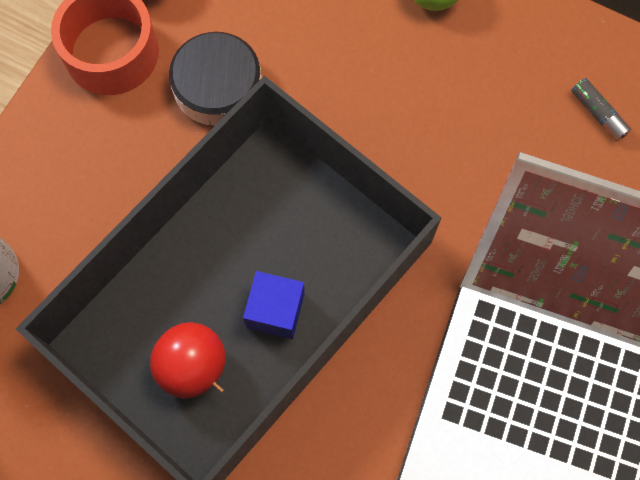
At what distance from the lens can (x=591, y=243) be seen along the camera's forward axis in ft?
2.381

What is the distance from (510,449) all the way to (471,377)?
0.068 m

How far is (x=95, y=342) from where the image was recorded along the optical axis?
826 mm

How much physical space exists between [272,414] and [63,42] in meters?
0.401

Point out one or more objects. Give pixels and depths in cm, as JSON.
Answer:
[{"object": "battery", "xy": [601, 109], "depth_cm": 87.6}, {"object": "can", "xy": [212, 75], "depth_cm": 86.6}]

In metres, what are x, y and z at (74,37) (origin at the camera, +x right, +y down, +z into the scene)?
(-0.238, -0.197, 0.910)

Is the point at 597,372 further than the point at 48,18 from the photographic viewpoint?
No

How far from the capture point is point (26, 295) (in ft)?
2.760

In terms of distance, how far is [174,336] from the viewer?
0.768 meters

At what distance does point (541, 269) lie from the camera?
77.3 cm

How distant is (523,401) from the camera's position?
802 millimetres

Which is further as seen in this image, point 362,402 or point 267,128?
point 267,128

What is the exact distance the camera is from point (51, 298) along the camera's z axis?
2.505 feet

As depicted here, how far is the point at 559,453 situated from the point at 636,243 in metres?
0.198

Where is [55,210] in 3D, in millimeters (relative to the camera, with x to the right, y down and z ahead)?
(-244, -27, 865)

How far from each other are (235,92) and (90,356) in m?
0.271

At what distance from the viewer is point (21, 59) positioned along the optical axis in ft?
5.522

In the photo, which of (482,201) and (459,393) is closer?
(459,393)
